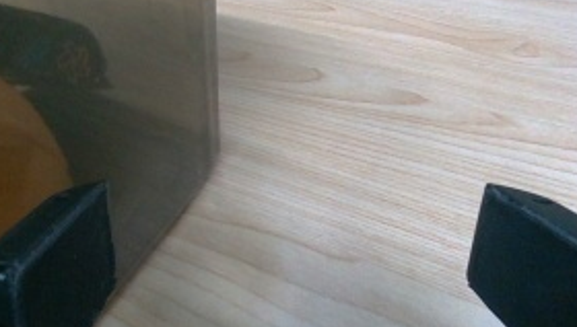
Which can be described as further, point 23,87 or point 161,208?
point 161,208

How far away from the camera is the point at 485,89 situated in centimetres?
22.0

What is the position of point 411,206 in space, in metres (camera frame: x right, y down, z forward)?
(0.046, 0.017, 0.173)

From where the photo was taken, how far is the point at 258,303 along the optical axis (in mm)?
146

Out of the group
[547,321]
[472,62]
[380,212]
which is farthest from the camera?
[472,62]

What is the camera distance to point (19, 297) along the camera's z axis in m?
0.058

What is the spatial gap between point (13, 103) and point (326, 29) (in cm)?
19.1

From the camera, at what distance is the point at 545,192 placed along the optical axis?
179 millimetres

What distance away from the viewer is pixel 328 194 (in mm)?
177

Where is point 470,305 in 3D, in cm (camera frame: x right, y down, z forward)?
(5.8, 4.6, 14.6)

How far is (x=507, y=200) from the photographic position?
8.8cm

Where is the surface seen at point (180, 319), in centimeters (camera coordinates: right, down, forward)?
(-3.5, 5.1, 14.1)

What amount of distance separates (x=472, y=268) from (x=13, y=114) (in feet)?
0.346

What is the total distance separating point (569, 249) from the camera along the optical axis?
0.074m

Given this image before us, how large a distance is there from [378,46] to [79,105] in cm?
18.3

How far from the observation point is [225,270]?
154 mm

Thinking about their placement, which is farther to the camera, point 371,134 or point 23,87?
point 371,134

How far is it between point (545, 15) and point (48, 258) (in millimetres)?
283

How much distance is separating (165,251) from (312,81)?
11.4 cm

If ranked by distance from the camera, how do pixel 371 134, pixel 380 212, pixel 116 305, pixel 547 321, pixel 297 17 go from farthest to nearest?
pixel 297 17 > pixel 371 134 > pixel 380 212 > pixel 116 305 > pixel 547 321

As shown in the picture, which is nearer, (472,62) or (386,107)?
(386,107)

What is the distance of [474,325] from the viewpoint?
0.142 m

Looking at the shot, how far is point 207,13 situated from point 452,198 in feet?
0.368
